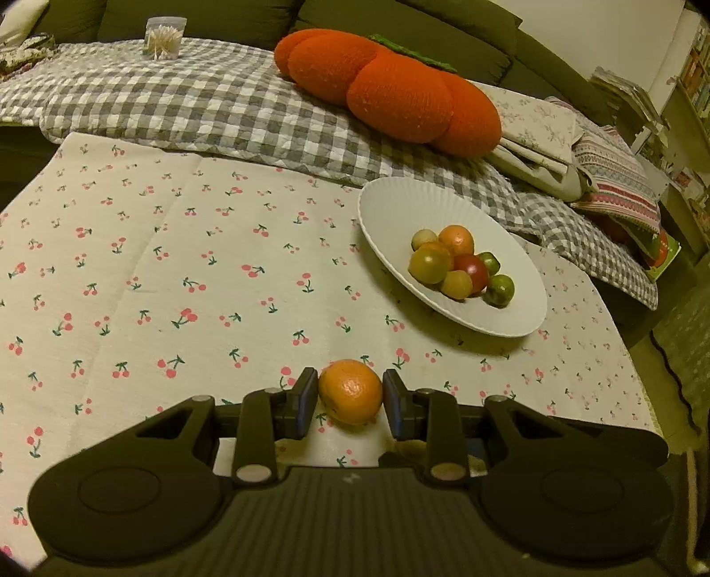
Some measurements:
Q: Which is farther away in this picture, the spot at pixel <334, 303> or the spot at pixel <155, 446>?
A: the spot at pixel <334, 303>
Q: distance camera the spot at pixel <553, 285>
[cm]
A: 40.4 cm
Q: Order the spot at pixel <255, 109> and the spot at pixel <430, 176> by distance to the camera: which is closest?
A: the spot at pixel <255, 109>
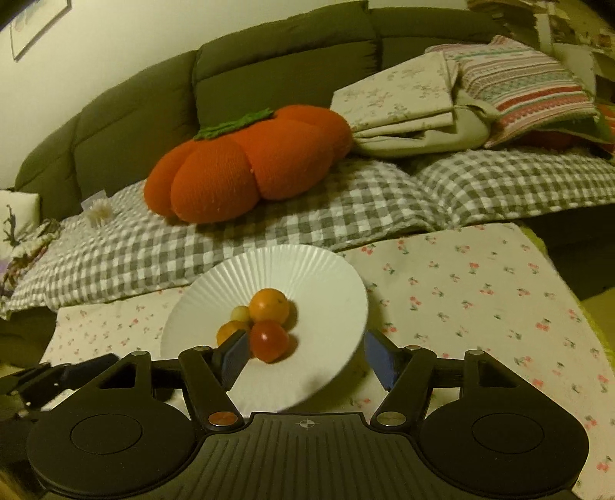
Q: Which is farther away in this picture, the spot at pixel <143, 176> or the spot at pixel <222, 150>?
A: the spot at pixel <143, 176>
Q: distance camera the spot at pixel <546, 272>
[cm]
A: 23.8 cm
Q: Order the spot at pixel <456, 161> and the spot at pixel <141, 85> by distance to the camera: which is closest?
A: the spot at pixel <456, 161>
